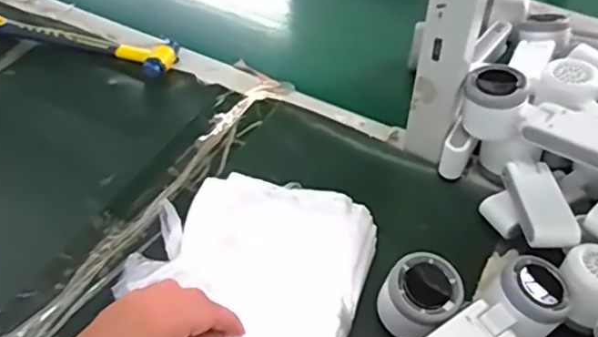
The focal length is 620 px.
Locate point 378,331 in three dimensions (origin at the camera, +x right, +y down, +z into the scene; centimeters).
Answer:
(6.5, 13.3, 50.7)

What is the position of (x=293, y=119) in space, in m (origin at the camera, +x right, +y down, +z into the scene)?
(-0.006, -0.052, 0.663)

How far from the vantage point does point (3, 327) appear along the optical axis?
52.3cm

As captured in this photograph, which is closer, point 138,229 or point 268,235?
point 268,235

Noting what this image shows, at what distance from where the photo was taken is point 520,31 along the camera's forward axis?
752 millimetres

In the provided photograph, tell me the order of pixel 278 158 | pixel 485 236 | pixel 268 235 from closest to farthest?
pixel 268 235 → pixel 485 236 → pixel 278 158

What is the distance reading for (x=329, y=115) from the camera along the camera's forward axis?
698mm

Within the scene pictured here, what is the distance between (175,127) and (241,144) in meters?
0.086

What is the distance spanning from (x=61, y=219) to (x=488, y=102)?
16.33 inches

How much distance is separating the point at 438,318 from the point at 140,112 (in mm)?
412

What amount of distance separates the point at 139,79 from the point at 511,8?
0.471 m

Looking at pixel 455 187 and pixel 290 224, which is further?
pixel 455 187

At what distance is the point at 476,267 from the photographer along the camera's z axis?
1.827 feet

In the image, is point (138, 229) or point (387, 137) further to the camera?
point (387, 137)

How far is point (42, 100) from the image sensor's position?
71.9cm

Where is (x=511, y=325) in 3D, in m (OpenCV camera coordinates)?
(0.161, 0.119, 0.468)

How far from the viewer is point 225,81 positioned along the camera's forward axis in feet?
2.444

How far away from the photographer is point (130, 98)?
722mm

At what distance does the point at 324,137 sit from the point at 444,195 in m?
0.136

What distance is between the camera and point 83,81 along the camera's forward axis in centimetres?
73.8

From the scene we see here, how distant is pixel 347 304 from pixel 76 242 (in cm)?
25.9

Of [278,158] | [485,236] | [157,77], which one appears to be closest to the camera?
[485,236]

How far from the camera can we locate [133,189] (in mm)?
624
